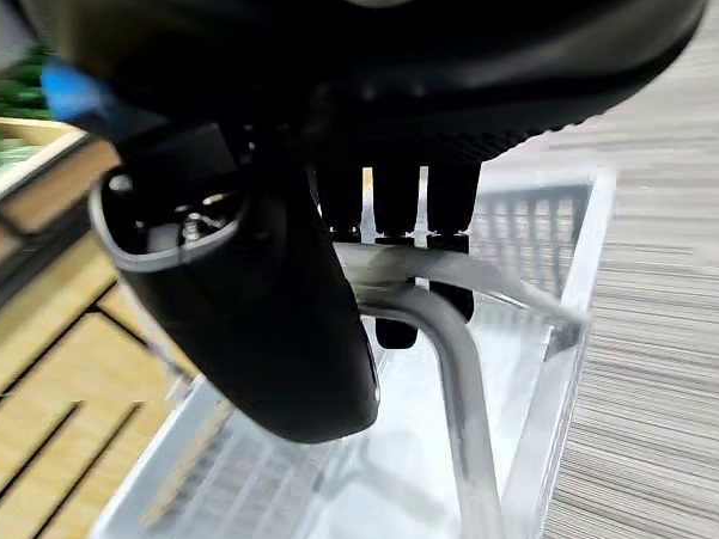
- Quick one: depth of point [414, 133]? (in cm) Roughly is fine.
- 6 cm
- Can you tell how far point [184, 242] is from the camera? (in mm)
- 64 mm
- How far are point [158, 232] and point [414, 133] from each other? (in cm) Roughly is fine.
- 5 cm
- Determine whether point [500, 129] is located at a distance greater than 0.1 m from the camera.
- no
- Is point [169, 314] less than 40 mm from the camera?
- no
